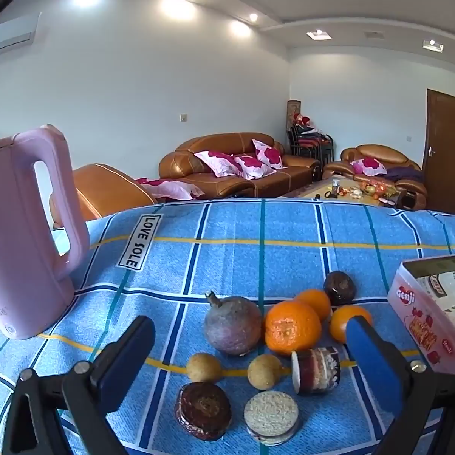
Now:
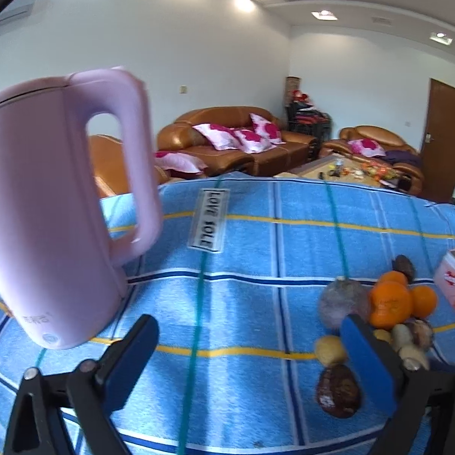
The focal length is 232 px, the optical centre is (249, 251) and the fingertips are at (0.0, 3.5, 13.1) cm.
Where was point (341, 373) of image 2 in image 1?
[204, 390]
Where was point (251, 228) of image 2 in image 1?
[172, 248]
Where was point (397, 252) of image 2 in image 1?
[335, 268]
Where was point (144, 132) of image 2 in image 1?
[62, 175]
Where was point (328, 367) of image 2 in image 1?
[194, 383]
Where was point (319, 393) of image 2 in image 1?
[176, 406]
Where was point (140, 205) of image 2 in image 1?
[68, 234]
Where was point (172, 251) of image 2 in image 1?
[104, 269]
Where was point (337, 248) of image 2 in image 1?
[256, 265]
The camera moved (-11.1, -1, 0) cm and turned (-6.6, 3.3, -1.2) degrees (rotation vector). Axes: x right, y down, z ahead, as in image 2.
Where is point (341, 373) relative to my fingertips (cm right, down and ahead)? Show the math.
Same point in image 1: (204, 390)
Lens distortion: too large to triangulate
Estimated depth ~ 13.3 cm
Right of the camera ~ 6.3 cm
Down from the camera ~ 8.3 cm
Offset = (right, down, depth) - fingertips = (6.3, 8.3, 13.3) - (0.0, 3.5, 13.1) = (6.3, 4.8, 0.2) cm
Is that point where the fingertips would close? no
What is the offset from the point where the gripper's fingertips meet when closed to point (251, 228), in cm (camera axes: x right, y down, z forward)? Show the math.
Same point in image 1: (172, 248)
Lens distortion: small
Corrected for the turn = (172, 248) rotated by (6.6, -3.3, 1.2) degrees = (156, 219)
Disparity in x = 156 - 251 = -95 px
Pixels from centre = 156 - 249 = -93 px
Depth = (focal length * move right - pixels from centre * move ahead) / disparity = (232 * (-11.1) - (-93) * 0) / (-95) = (-2575.2 - 0) / (-95) = -2575.2 / (-95) = 27.1 cm
Right of the camera = (x - centre x) * depth / focal length = (251 - 249) * 27.1 / 232 = 0.2 cm
Down from the camera = (y - centre y) * depth / focal length = (228 - 251) * 27.1 / 232 = -2.7 cm
Offset = (right, down, depth) - fingertips = (0.2, -2.7, 27.1) - (0.0, 3.5, 13.1) = (0.2, -6.2, 14.0) cm
Is that point where the fingertips would close? no
